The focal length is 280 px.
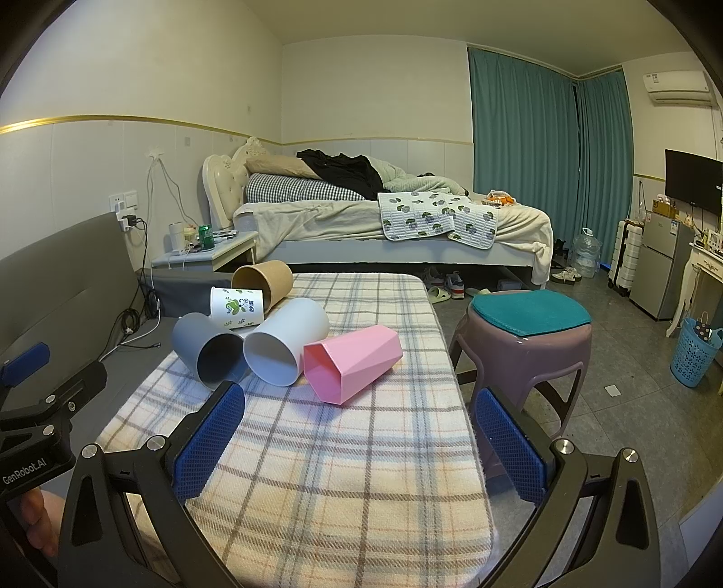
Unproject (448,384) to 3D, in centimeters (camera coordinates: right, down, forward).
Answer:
(9.6, 8.8, 28.8)

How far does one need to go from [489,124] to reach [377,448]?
11.045ft

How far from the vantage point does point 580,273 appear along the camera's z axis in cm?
210.2

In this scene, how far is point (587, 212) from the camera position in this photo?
2.51m

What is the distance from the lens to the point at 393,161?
2698mm

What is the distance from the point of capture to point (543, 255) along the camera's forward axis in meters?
1.40

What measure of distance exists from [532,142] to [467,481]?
141.13 inches

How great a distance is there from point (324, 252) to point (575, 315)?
1.28 metres

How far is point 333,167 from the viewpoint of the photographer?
5.389 ft

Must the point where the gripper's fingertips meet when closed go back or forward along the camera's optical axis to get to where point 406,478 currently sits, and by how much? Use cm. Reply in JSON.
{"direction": "forward", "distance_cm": 5.8}

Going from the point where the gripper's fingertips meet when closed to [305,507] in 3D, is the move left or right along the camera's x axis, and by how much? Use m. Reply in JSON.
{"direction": "left", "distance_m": 0.042}

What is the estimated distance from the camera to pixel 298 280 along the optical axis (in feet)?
1.98

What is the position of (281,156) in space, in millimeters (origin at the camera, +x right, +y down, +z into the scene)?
(-570, -1057, 1737)

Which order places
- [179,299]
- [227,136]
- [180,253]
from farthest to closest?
[227,136] → [180,253] → [179,299]

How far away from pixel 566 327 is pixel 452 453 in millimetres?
438

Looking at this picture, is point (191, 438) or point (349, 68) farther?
point (349, 68)

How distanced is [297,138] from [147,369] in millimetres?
2877

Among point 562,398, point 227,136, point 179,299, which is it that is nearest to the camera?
point 562,398

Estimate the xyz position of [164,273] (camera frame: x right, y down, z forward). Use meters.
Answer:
(-0.752, -0.116, 0.869)

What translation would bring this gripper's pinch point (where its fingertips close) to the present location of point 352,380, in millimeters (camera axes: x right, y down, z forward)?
(-9, 34, 122)

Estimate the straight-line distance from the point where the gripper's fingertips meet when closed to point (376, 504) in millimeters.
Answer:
118

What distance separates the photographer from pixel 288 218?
150.0cm

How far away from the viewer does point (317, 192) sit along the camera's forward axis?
5.209 feet

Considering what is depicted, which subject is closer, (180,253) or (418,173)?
(180,253)

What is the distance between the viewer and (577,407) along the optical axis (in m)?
0.79

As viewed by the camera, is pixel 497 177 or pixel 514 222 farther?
pixel 497 177

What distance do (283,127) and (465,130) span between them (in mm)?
2020
